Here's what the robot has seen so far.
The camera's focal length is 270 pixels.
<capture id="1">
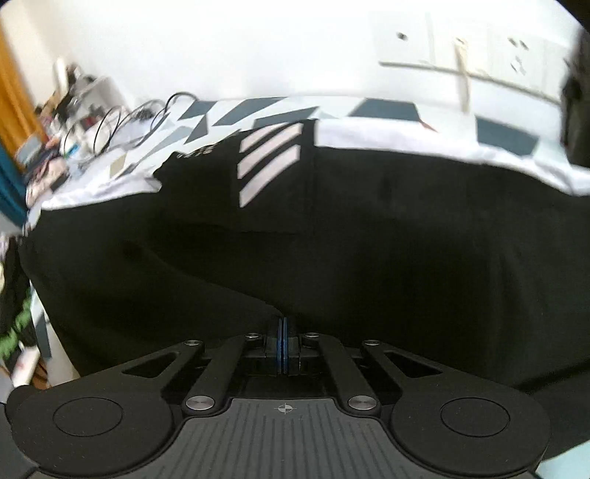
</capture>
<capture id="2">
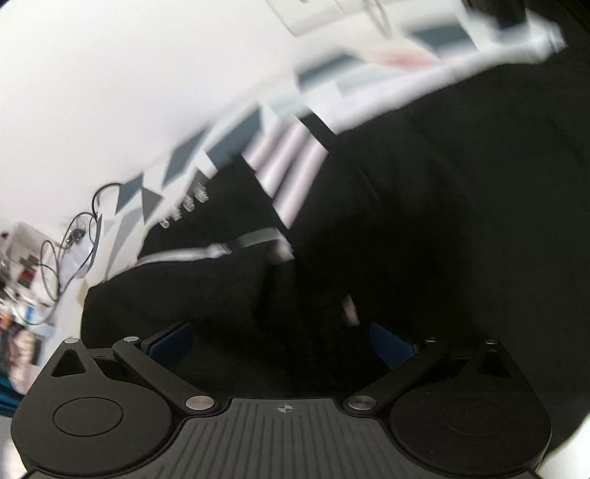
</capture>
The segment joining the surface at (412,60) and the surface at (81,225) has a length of 83.8 centimetres.
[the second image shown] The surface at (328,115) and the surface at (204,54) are 24.6 centimetres apart.
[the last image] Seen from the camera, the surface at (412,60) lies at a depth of 25.9 centimetres.
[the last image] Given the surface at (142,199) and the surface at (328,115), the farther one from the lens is the surface at (142,199).
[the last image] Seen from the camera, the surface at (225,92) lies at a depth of 41.7 centimetres.
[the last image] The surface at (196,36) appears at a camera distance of 32.1 centimetres.
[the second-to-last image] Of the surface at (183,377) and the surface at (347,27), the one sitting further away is the surface at (347,27).
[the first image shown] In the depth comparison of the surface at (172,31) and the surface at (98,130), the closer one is the surface at (172,31).
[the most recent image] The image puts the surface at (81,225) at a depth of 61.6 centimetres.
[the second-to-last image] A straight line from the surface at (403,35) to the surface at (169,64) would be 58.3 centimetres long.
